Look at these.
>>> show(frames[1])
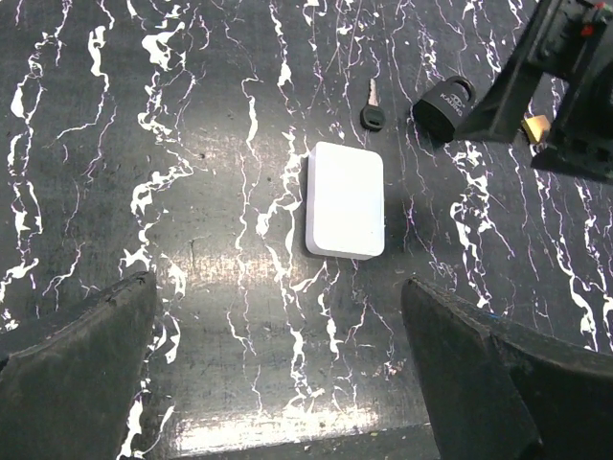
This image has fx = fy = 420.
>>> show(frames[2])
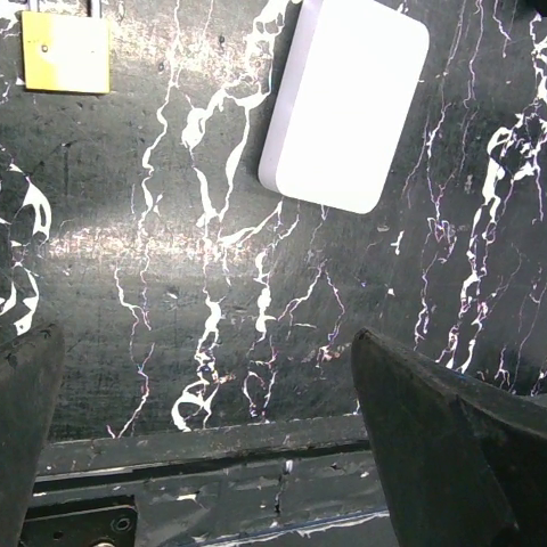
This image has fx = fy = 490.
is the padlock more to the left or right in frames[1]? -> Right.
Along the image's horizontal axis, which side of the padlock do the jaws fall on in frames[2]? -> Right.
